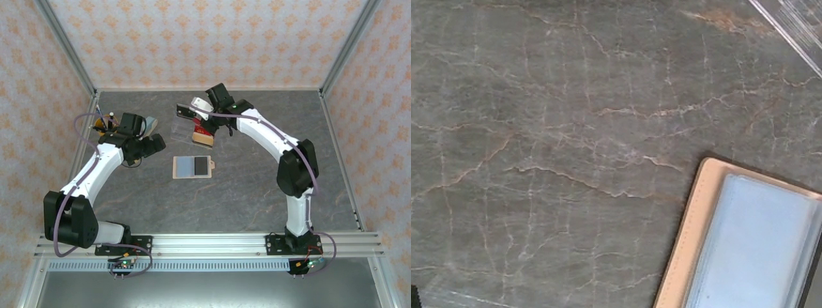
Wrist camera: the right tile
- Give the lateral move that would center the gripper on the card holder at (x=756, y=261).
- 7.4 centimetres to the right
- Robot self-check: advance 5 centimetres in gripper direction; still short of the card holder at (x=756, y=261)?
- yep
